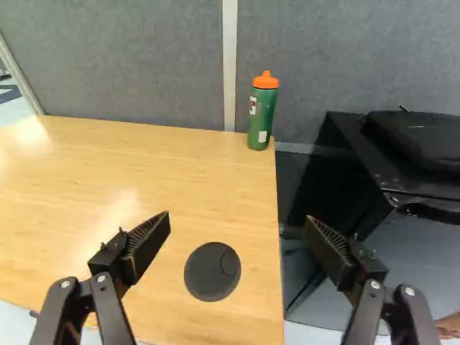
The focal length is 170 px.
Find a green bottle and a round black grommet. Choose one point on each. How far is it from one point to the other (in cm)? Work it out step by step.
Green bottle: pixel (262, 115), depth ~ 48.9 cm
Round black grommet: pixel (213, 272), depth ~ 28.0 cm
Offset in the image plane ~ 35.4 cm
Depth offset = 48.9 - 28.0 = 20.9 cm
Total distance = sqrt(offset in the image plane**2 + depth offset**2) = sqrt(35.4**2 + 20.9**2) = 41.1 cm
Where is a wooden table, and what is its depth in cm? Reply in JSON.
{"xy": [144, 169], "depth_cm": 47.6}
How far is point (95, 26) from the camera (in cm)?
51.1
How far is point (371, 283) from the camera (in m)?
0.102
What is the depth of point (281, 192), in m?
0.877
